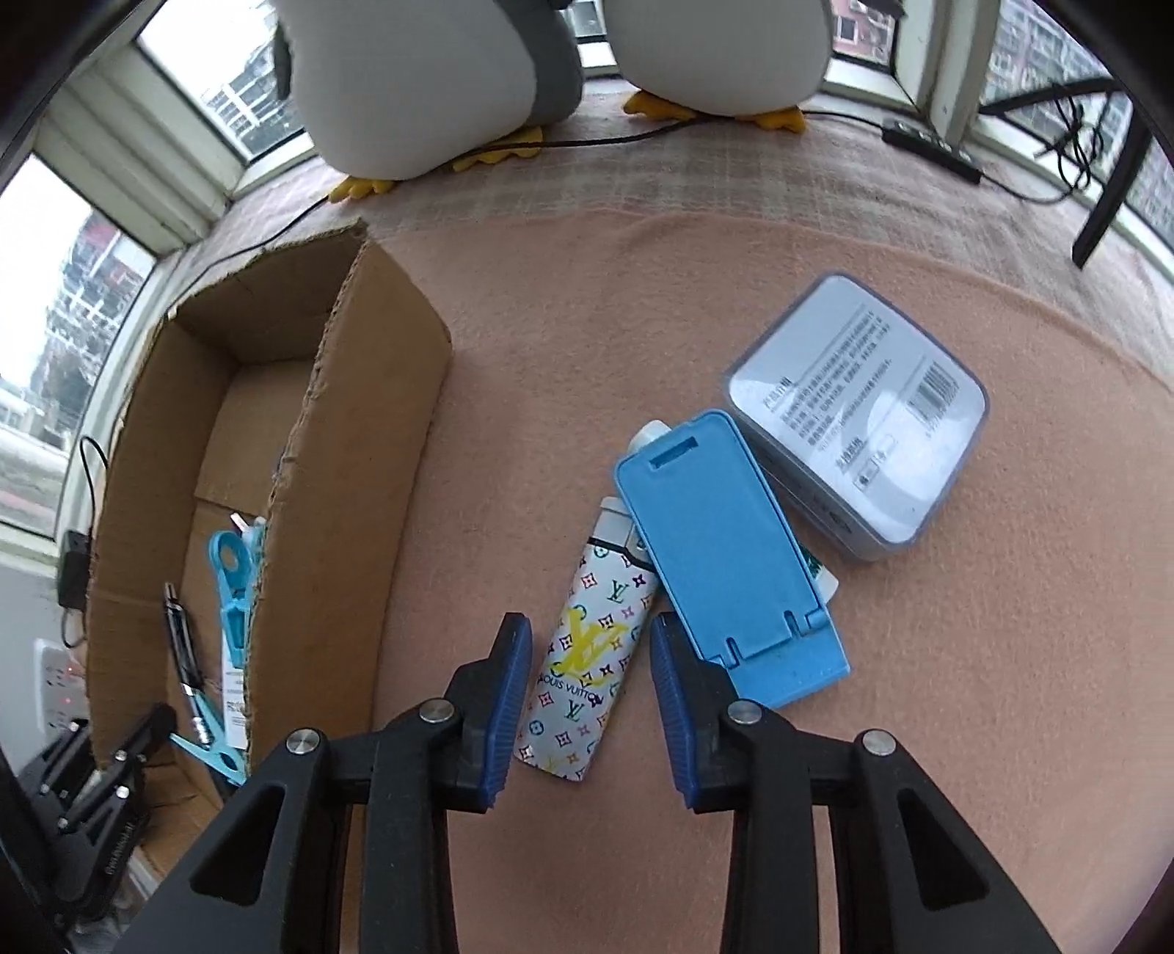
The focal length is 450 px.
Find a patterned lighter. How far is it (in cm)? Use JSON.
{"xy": [613, 588], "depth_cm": 12.3}
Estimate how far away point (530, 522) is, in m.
0.142
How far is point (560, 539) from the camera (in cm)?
13.9
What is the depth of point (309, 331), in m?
0.161
